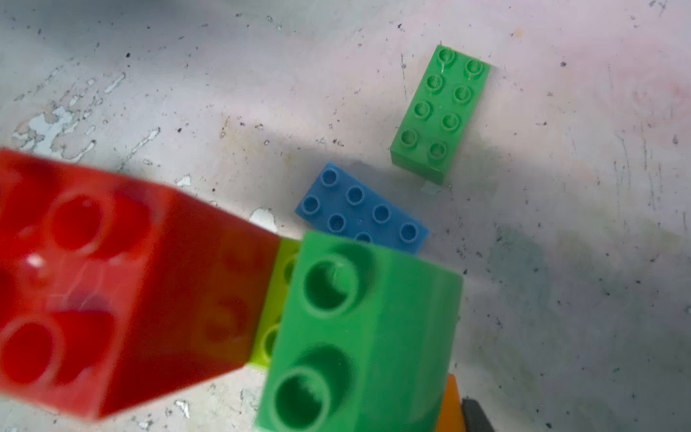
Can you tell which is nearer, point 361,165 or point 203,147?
point 361,165

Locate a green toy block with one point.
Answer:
(364, 330)

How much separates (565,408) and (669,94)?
178 millimetres

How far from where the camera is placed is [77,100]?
24.6cm

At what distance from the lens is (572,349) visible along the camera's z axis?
150mm

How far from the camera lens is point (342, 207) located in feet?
0.560

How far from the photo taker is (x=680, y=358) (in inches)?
5.43

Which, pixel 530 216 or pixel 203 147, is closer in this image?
pixel 530 216

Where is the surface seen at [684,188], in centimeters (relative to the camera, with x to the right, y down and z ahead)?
(18.8, -1.4, 15.4)

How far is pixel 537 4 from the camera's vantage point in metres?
0.196

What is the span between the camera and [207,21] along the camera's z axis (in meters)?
0.241

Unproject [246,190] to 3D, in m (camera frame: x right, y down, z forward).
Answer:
(-0.056, -0.013, 0.207)

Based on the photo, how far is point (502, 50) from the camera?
19.4cm

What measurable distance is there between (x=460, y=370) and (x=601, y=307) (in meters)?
0.081

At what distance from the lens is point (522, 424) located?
0.148 meters

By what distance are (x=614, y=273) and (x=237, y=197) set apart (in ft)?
0.707

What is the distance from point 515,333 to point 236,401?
15.1 centimetres

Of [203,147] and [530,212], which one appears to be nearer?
[530,212]
